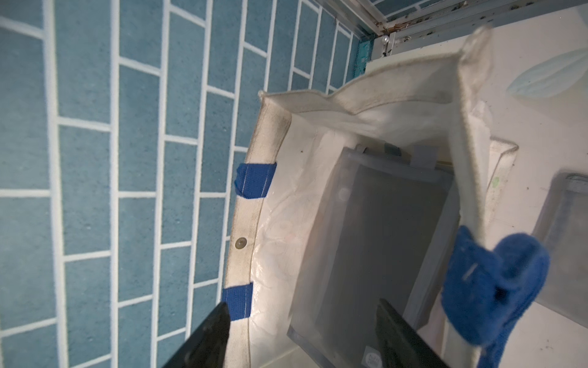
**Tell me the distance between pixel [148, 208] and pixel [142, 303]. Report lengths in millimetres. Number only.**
114

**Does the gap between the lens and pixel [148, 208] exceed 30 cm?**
no

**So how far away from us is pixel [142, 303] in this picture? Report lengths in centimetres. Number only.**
26

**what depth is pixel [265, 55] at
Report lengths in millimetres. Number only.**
287

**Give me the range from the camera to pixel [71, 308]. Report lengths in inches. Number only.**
8

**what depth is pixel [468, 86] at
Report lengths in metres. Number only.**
0.08

